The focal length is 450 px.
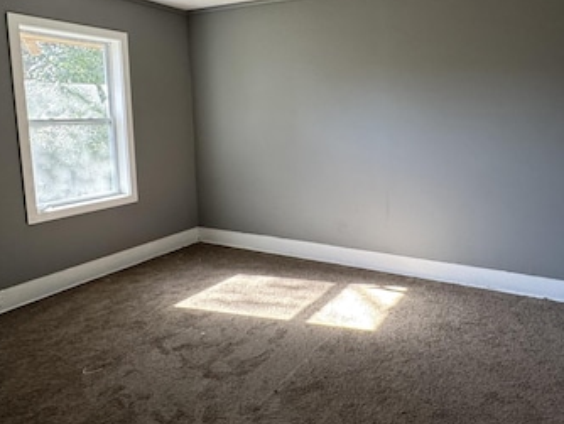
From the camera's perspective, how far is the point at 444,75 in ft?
10.7

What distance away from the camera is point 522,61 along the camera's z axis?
292cm

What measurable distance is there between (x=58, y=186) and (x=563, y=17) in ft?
13.2

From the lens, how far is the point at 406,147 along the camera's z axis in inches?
141

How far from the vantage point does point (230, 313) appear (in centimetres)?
335

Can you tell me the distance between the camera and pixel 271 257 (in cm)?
447

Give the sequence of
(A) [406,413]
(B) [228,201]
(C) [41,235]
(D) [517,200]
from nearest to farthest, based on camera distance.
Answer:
(A) [406,413]
(D) [517,200]
(C) [41,235]
(B) [228,201]

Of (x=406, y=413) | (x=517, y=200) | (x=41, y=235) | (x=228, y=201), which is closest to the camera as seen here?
(x=406, y=413)

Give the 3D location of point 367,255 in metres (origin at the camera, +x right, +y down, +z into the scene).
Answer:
(0.79, 0.38, 4.01)

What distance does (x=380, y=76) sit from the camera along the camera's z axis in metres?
3.57

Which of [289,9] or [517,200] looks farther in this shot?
[289,9]

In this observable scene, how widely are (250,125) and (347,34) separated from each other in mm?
1325

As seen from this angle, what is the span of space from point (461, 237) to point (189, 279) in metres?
2.29

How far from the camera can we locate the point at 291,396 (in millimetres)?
2389

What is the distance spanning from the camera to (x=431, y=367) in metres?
2.52

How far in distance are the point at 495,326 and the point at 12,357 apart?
294 cm

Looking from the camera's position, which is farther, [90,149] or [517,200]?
[90,149]

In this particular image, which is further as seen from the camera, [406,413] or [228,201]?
[228,201]

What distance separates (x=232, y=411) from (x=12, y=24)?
2967 mm

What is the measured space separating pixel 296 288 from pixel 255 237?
1089 millimetres

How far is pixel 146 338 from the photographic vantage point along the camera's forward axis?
306 centimetres

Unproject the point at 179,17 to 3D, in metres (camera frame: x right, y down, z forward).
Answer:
(-0.99, -1.95, 4.46)

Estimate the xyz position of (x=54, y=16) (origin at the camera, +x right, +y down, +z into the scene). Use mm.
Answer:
(-1697, -1508, 3527)
